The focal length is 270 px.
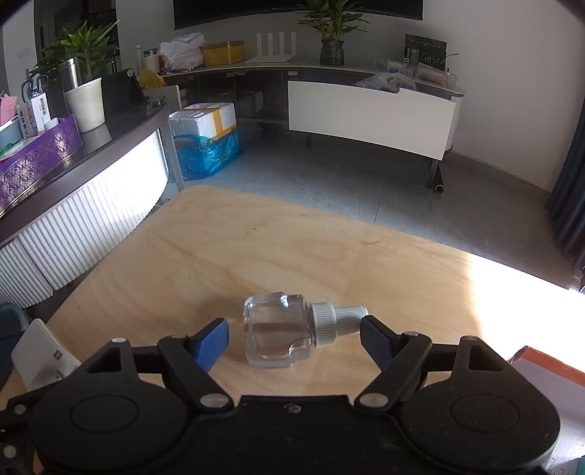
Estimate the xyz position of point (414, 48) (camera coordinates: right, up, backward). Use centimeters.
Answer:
(51.9, 89.5, -83.7)

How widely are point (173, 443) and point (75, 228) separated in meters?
0.48

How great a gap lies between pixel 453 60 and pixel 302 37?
709 millimetres

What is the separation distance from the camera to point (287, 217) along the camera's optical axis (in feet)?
0.86

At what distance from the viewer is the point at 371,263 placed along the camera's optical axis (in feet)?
0.72

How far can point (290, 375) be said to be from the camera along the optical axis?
156 millimetres

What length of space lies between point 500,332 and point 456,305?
4.7cm

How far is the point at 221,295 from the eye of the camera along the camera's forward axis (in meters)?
0.20

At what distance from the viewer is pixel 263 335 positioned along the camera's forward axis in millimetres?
147

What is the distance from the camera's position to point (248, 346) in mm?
146

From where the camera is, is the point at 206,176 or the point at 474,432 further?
the point at 206,176

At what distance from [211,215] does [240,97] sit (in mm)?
1106

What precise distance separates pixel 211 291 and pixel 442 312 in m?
0.18

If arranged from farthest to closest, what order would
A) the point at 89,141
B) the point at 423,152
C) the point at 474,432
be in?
the point at 423,152 → the point at 89,141 → the point at 474,432

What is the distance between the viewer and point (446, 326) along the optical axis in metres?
0.17

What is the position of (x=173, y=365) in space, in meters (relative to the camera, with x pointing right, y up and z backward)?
(-0.035, -0.032, -0.070)

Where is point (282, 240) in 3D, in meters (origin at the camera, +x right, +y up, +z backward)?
(-0.010, 0.014, -0.240)

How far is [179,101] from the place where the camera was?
1.06 m

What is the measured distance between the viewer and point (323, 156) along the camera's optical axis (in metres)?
1.22

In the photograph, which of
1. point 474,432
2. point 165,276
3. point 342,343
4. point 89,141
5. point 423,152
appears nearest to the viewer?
point 474,432

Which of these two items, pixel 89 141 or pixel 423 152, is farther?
pixel 423 152

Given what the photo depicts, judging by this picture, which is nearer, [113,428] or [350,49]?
[113,428]

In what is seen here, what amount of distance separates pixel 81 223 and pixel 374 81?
36.72 inches
